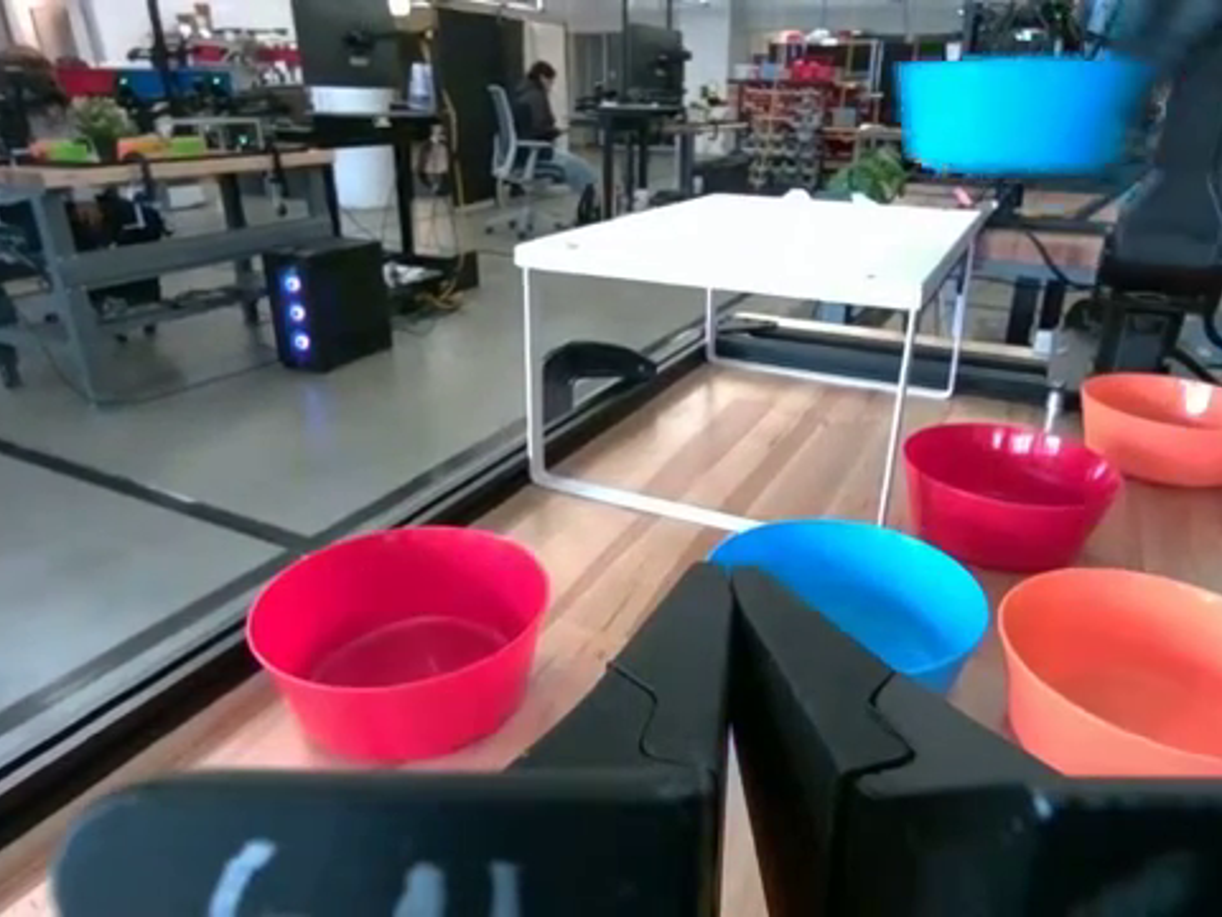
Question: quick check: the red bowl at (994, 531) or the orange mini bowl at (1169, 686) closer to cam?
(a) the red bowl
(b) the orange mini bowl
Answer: (b)

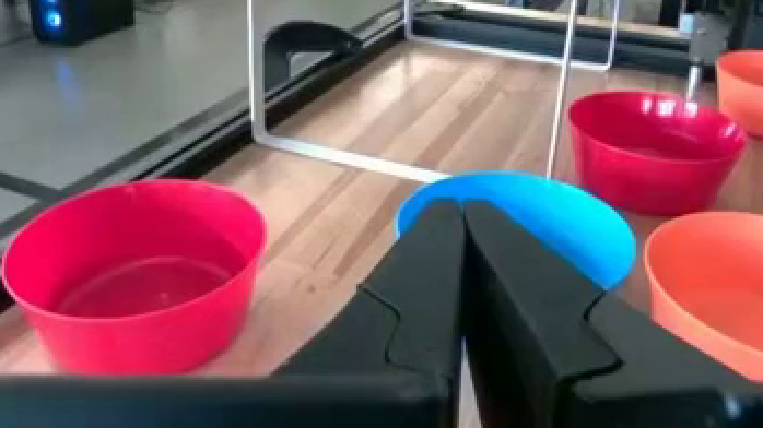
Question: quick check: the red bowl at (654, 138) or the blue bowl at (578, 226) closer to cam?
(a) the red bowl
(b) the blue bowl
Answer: (b)

